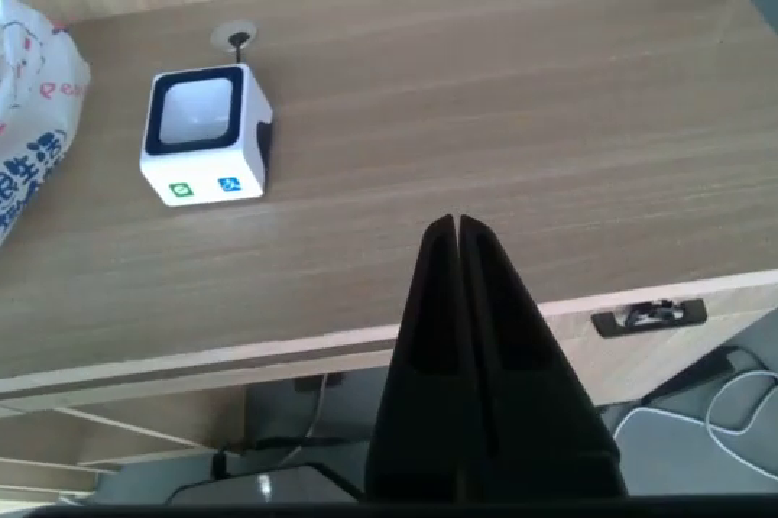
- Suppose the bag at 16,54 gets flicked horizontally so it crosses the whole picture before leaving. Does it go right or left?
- right
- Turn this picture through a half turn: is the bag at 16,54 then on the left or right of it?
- right
